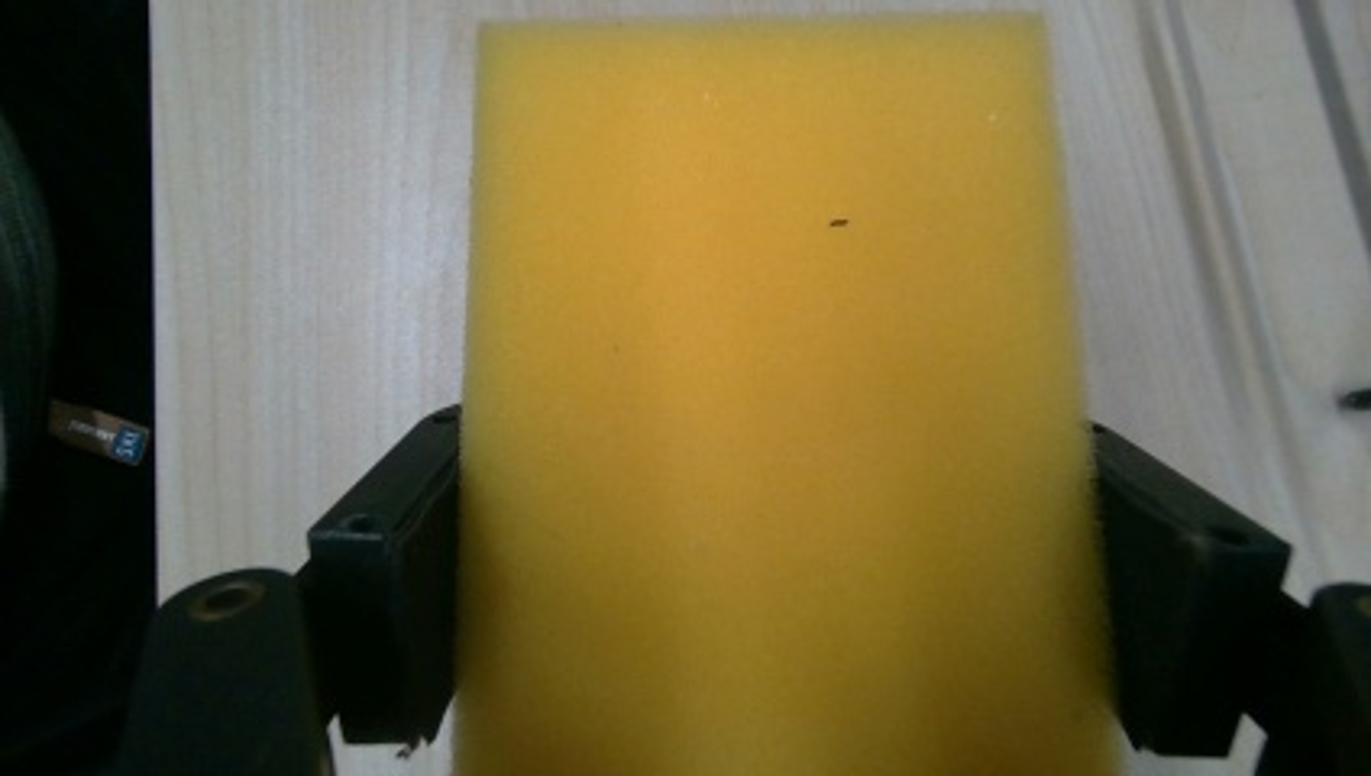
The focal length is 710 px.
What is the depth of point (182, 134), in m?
0.154
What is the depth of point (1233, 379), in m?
0.141
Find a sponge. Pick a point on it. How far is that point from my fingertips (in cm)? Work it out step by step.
Where the fingertips would meet: at (739, 428), depth ≈ 11.2 cm
Sponge: at (777, 402), depth ≈ 7.5 cm
Forward = object depth - fingertip depth = 7.5 - 11.2 = -3.7 cm
Right of the fingertips ≈ 0.1 cm
Down from the fingertips ≈ -0.5 cm
Distance = √(forward² + right² + down²) = √((-3.7)² + 0.1² + (-0.5)²) = 3.7 cm
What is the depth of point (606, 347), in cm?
7.6
